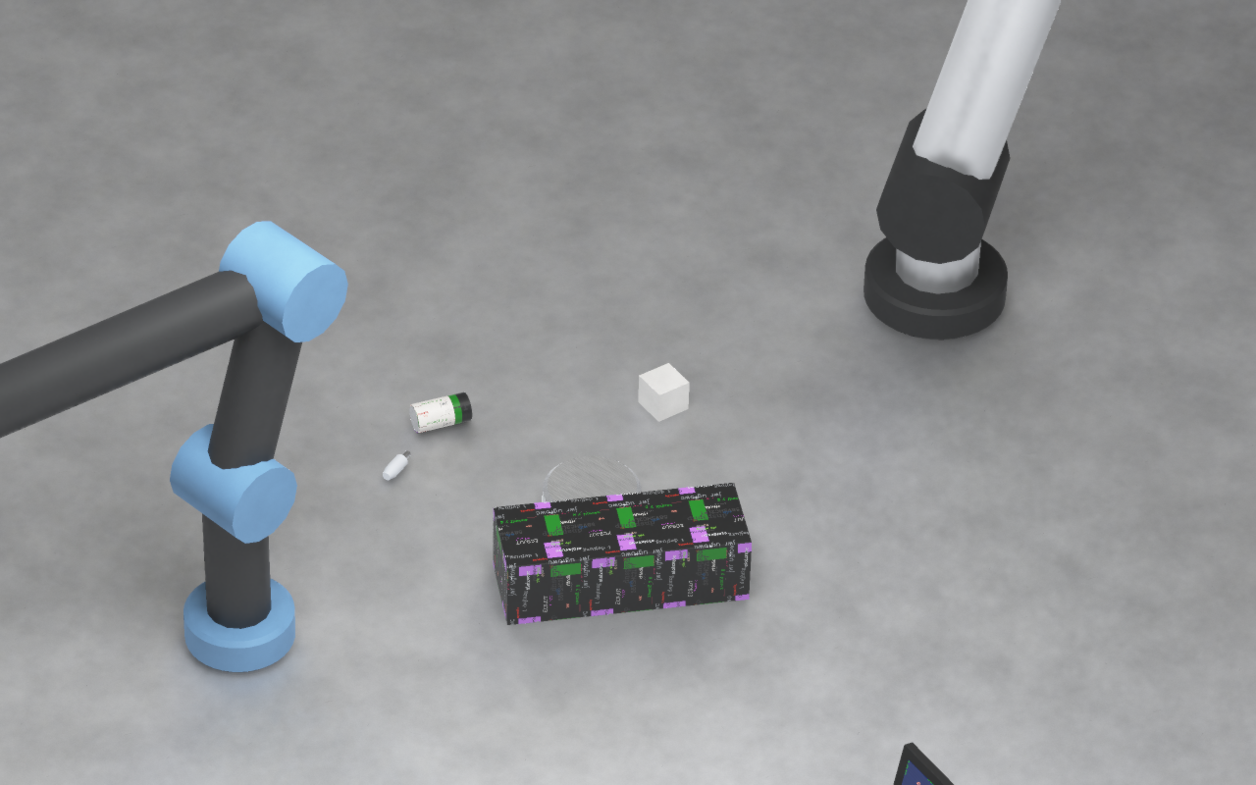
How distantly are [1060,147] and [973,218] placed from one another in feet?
1.117

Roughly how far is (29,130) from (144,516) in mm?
565

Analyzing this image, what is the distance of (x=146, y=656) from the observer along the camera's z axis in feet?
12.717

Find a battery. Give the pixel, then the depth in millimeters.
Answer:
[441,412], 4088 millimeters

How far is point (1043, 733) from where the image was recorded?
3830 mm

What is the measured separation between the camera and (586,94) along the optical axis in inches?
176.51

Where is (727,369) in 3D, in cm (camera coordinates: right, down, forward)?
(8.9, -2.1, 417.5)

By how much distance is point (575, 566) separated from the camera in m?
3.884

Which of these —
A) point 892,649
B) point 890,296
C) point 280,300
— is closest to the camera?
point 280,300

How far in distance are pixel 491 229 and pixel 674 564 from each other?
0.539 meters

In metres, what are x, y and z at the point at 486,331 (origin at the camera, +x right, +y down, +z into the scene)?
(-0.128, -0.055, 4.209)

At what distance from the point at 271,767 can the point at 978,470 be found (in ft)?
2.319

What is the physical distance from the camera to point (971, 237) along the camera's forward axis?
413.6cm

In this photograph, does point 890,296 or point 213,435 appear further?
point 890,296

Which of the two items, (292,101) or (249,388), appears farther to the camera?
(292,101)

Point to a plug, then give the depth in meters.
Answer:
[395, 465], 4.049 meters

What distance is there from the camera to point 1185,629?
3929 millimetres

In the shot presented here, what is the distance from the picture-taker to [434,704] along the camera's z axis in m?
3.841

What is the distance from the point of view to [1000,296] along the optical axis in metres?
4.218
